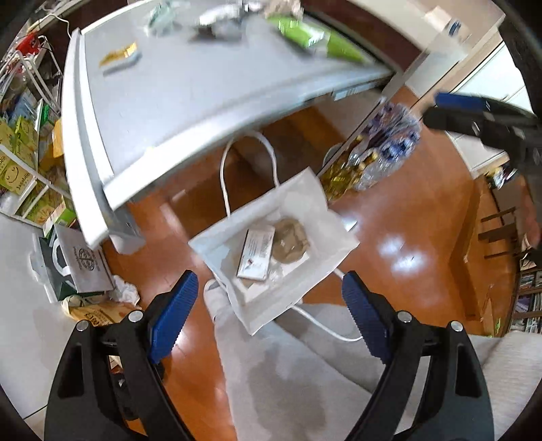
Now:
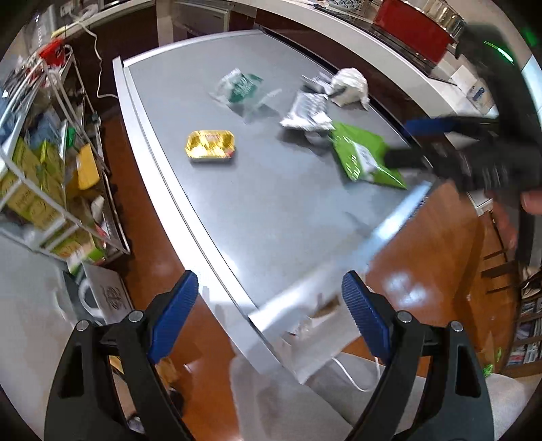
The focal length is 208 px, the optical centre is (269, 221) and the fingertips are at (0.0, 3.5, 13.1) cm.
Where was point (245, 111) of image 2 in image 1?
[158, 29]
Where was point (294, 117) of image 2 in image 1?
[200, 19]
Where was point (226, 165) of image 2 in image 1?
[131, 66]
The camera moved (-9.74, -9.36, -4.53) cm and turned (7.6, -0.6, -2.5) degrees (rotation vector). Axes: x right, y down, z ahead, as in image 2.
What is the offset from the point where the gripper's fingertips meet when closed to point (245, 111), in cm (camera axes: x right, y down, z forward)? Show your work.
In image 1: (158, 29)
Lens distortion: too large to triangulate
Depth by eye ~ 22.6 cm
Right of the camera ~ -2.9 cm
Down from the camera ~ -13.4 cm
Offset = (right, down, depth) - fingertips = (-2.9, -13.4, 22.6) - (0.0, 3.5, 13.1) = (-2.9, -16.9, 9.5) cm
Is that point where the fingertips would close? no
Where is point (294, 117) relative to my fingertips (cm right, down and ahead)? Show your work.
In image 1: (200, 19)
Lens distortion: too large to triangulate
Depth by eye ~ 22.0 cm
Right of the camera ~ 2.9 cm
Down from the camera ~ -12.1 cm
Offset = (right, down, depth) - fingertips = (2.9, -12.1, 22.0) - (0.0, 3.5, 13.1) = (2.9, -15.6, 8.9) cm
Is that point where the fingertips would close? no
